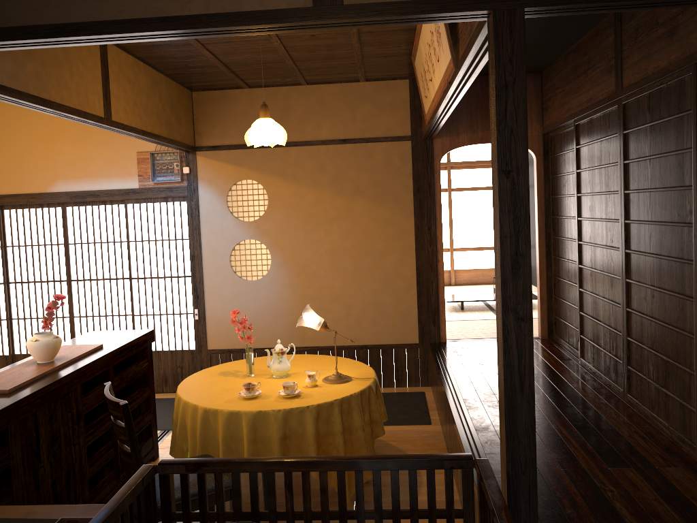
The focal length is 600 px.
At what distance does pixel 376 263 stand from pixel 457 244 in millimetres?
8598

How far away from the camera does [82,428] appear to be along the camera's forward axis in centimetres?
344

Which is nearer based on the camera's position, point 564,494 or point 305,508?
point 305,508

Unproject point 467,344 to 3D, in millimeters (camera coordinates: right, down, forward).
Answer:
(1150, 977, 5843)

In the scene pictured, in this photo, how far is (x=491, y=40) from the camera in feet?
6.71

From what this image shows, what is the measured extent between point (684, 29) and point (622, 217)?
128 cm

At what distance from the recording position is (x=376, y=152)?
5.92 metres

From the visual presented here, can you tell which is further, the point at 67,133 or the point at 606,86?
the point at 67,133

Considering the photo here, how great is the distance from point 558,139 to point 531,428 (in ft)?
13.2

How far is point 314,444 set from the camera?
340 cm

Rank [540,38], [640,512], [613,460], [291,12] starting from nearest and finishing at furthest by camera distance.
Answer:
[291,12] < [640,512] < [613,460] < [540,38]

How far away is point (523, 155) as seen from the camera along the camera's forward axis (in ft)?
6.65

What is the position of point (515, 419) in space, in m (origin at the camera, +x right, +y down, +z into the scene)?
(0.58, 0.61, 2.08)

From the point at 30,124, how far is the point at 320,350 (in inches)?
147

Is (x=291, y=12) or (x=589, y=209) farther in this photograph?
(x=589, y=209)

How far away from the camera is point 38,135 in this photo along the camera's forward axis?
20.1ft

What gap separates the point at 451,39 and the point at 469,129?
269cm

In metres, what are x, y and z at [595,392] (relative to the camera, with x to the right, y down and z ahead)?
(1.73, 1.04, 4.24)

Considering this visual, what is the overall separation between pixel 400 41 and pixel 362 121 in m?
1.43

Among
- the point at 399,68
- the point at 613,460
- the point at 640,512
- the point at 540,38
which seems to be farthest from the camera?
the point at 399,68

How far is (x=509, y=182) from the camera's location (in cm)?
204

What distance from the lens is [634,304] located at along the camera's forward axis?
388cm

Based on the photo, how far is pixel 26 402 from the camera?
291 cm
